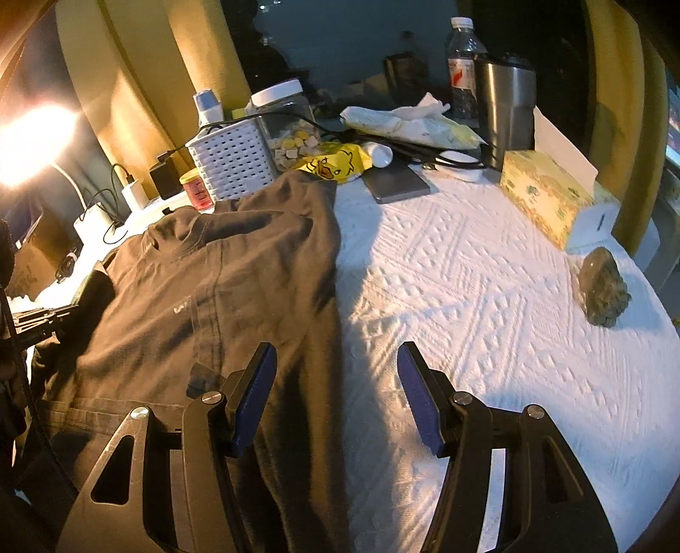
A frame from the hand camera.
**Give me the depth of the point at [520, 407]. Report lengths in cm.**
10.6 cm

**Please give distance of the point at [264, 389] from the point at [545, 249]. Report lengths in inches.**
9.3 in

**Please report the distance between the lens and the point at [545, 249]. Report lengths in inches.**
6.9 in

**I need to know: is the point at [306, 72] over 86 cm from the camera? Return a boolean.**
false

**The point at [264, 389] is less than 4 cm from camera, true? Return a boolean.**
false

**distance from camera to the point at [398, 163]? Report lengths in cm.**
31.3 cm

